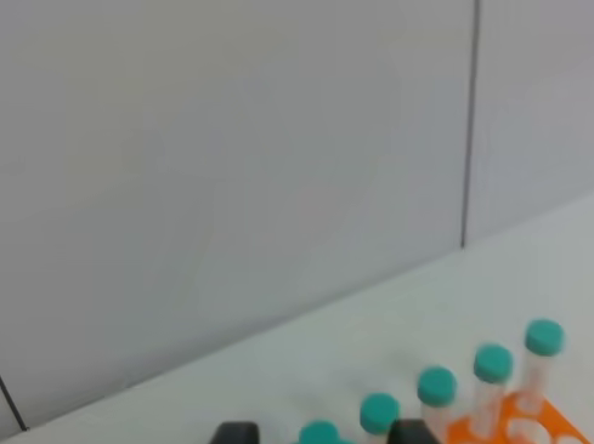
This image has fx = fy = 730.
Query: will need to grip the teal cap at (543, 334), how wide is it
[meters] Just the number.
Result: 0.020
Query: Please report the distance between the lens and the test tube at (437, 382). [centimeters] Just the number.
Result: 38.8
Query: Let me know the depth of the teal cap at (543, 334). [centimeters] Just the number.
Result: 41.8
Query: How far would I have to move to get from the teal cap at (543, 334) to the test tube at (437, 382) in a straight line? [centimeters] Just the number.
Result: 7.5
